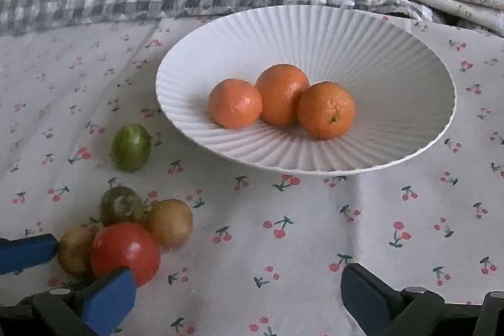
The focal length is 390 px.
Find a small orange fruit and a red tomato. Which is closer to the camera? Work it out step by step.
Small orange fruit: at (281, 84), depth ≈ 25.3 cm
Red tomato: at (126, 243), depth ≈ 18.6 cm
Depths: 18.6 < 25.3
Closer to the camera: red tomato
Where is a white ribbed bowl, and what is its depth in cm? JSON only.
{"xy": [400, 86], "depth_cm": 27.3}
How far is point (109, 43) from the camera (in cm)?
39.8
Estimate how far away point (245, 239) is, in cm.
21.7
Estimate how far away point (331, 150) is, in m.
0.232
